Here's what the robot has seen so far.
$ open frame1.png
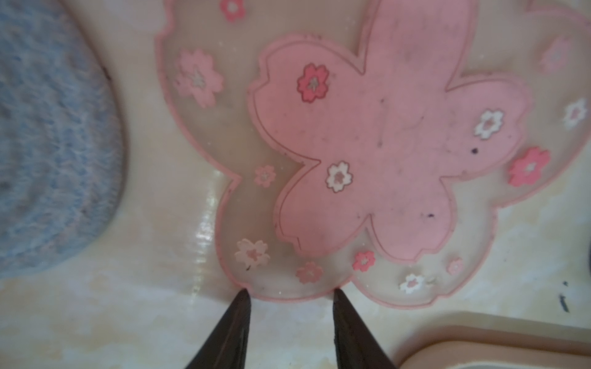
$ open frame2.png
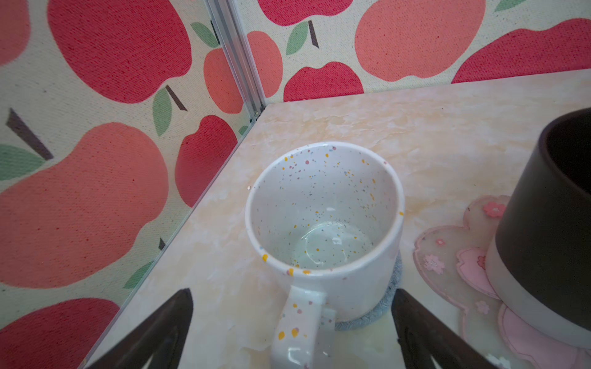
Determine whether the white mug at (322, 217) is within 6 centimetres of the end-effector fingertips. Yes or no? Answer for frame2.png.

No

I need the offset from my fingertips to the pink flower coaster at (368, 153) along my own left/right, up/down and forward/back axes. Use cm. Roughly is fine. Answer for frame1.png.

3 centimetres right, 6 centimetres up and 1 centimetre forward

